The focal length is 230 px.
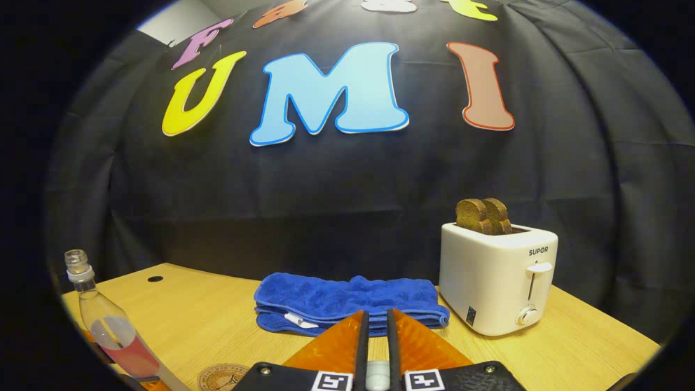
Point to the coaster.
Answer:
[223,380]

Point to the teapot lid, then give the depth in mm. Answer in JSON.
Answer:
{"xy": [377, 382], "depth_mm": 59}

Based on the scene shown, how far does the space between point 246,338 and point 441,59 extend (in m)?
0.769

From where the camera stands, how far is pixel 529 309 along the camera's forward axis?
0.585 ft

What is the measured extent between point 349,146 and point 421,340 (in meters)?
0.418

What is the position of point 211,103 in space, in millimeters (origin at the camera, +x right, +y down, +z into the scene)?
(-368, -286, 472)

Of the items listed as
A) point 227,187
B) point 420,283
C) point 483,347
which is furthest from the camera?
point 227,187

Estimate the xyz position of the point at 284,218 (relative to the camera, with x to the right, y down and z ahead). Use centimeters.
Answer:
(-13.7, 5.4, 47.1)

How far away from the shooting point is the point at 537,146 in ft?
1.319

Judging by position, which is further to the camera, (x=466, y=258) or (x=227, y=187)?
(x=227, y=187)

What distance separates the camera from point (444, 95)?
434 mm

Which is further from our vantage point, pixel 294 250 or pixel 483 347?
pixel 294 250

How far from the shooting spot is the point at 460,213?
353 millimetres

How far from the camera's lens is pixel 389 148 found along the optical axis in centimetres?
44.3

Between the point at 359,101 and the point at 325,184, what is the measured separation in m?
0.217

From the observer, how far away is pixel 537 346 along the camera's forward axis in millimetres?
139

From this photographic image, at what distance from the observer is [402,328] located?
104mm

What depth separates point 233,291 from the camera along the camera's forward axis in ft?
1.384

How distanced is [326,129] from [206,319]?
0.485 metres
